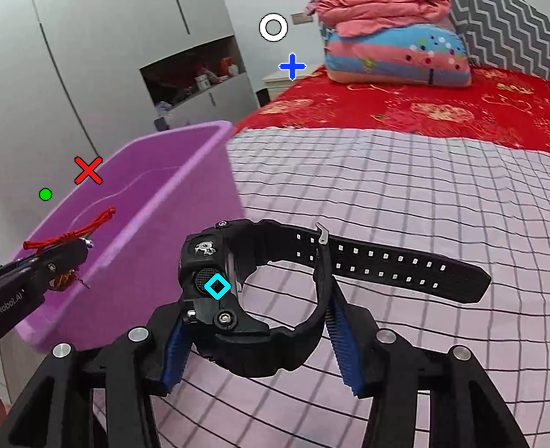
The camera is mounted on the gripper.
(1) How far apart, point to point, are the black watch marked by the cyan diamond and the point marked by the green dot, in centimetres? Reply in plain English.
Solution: The actual distance between the black watch marked by the cyan diamond and the point marked by the green dot is close to 159.6 centimeters.
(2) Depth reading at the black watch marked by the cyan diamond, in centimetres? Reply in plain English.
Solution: The black watch marked by the cyan diamond sits 8.7 centimeters from the camera.
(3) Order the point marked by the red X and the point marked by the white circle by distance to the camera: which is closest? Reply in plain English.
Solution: The nearer to the camera, of the point marked by the red X and the point marked by the white circle, is the point marked by the red X.
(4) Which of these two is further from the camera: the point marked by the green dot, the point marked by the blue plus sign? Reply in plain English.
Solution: When the point marked by the green dot and the point marked by the blue plus sign are compared by camera distance, the farther is the point marked by the blue plus sign.
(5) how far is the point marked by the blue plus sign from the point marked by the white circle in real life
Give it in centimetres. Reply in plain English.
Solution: The direct distance between the point marked by the white circle and the point marked by the blue plus sign works out to 38.0 centimeters.
